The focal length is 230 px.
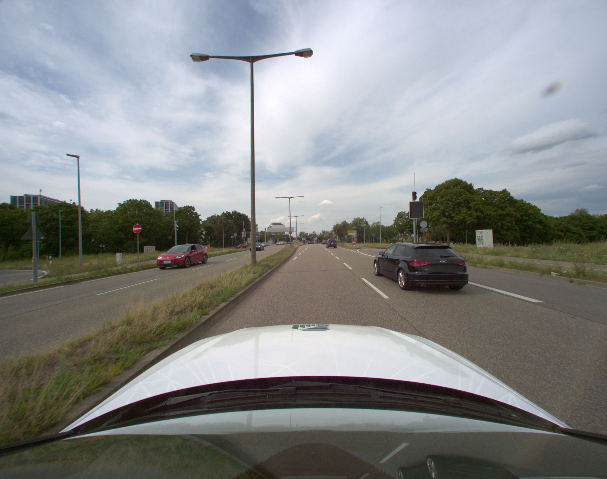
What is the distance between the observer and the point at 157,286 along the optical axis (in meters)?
8.25

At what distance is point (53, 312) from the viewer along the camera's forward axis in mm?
5524

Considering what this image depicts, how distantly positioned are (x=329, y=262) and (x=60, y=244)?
201 ft

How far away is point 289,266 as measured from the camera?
12864mm

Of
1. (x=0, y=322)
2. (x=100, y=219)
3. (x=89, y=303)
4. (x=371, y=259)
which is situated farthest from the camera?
(x=100, y=219)

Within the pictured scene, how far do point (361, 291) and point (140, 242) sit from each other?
222 ft

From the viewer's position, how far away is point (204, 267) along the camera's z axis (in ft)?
48.1

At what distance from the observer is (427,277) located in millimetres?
5700

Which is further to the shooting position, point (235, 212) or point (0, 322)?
point (235, 212)

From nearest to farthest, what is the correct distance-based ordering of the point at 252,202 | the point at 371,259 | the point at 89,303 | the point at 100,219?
the point at 89,303, the point at 252,202, the point at 371,259, the point at 100,219

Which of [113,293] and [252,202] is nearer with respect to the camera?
[113,293]

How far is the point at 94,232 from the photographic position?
50.4 m

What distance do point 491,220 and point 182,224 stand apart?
204 ft

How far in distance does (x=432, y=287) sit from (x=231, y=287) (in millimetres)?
5013

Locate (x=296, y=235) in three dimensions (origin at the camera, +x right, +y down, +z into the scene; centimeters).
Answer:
(-406, -104, 7970)

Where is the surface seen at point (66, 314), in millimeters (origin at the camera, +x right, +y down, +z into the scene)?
(-5660, 1767, 5331)

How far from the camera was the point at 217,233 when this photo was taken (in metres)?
68.4

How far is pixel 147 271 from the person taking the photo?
46.9ft

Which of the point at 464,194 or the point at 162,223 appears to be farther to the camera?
the point at 162,223

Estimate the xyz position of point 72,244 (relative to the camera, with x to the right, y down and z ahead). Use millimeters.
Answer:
(-50590, 1300, 48834)

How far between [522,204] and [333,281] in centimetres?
6186

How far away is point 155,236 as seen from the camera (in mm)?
59145

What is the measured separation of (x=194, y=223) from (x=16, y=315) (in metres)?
55.4
